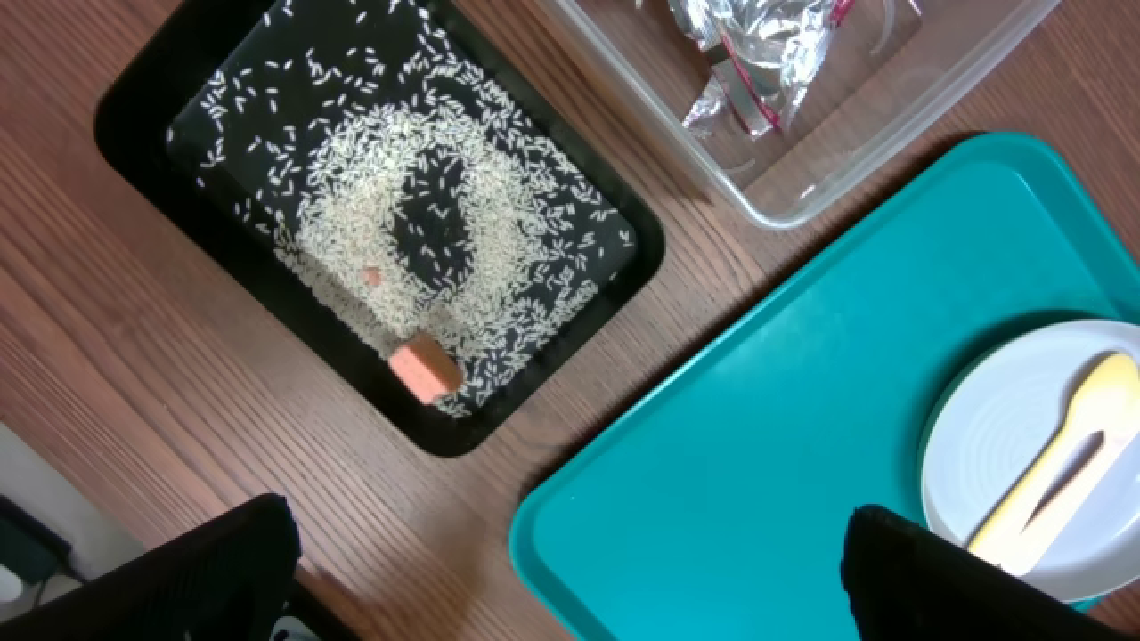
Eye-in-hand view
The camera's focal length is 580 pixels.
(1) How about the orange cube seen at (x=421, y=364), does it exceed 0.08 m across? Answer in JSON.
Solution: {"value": false}
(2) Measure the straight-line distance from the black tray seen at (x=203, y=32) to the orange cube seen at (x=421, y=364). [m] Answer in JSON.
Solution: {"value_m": 0.212}
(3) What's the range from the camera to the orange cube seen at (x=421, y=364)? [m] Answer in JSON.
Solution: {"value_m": 0.321}
